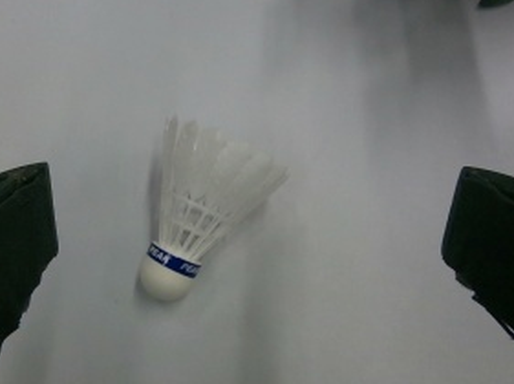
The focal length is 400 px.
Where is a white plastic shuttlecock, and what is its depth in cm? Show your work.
Pixel: (222, 178)
Opposite edges: (158, 298), (231, 141)
Span in the image = √((231 − 158)² + (298 − 141)²) = 173 px
Actual span ≈ 7.8 cm
Distance = focal length × actual span / span in the image = 400 × 7.8 / 173 = 18.0 cm
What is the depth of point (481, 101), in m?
0.229
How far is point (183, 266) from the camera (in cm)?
17.4
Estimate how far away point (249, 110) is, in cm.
23.7
